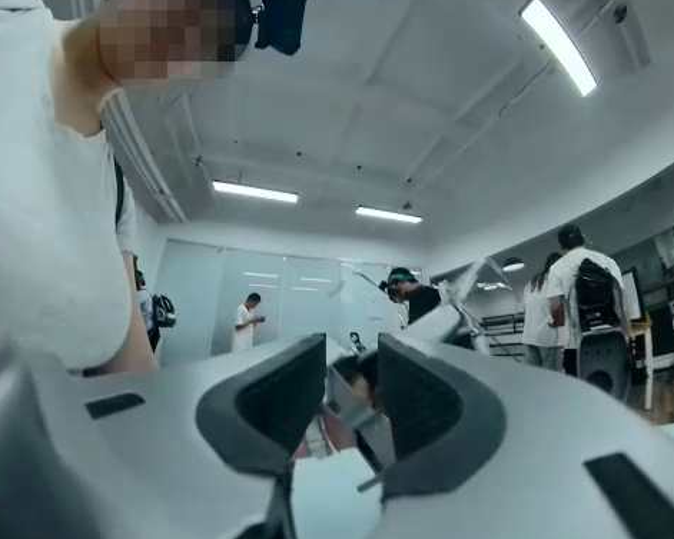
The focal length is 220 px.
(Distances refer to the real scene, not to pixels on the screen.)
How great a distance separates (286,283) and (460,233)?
343.0 centimetres

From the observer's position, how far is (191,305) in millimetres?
3350

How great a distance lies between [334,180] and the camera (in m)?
3.601

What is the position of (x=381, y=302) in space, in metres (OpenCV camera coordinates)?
(0.863, 0.660, 4.233)

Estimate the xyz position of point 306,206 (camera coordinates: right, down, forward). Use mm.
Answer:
(-633, -1285, 4304)

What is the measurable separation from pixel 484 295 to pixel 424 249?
7.973 ft

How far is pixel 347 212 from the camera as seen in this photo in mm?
4532

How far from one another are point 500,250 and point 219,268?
474.2cm

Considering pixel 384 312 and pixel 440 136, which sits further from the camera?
pixel 384 312

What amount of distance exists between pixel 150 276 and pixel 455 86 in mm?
5457

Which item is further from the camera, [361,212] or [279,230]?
[279,230]

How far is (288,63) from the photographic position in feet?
5.575

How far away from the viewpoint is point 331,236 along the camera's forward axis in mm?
4311

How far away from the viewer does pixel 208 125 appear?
8.137ft

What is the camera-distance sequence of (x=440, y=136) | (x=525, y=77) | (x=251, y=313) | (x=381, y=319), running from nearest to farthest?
(x=525, y=77), (x=440, y=136), (x=251, y=313), (x=381, y=319)

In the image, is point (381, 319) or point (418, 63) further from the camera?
point (381, 319)

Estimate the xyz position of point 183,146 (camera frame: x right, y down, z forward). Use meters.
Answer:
(-2.493, -1.847, 2.708)

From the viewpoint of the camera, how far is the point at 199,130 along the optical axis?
2562 mm

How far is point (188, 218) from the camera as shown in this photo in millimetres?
3568

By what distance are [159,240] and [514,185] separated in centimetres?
618.1

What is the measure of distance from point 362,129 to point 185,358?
14.847 feet

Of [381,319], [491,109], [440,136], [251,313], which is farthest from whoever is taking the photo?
[381,319]

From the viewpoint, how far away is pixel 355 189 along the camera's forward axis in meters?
3.881
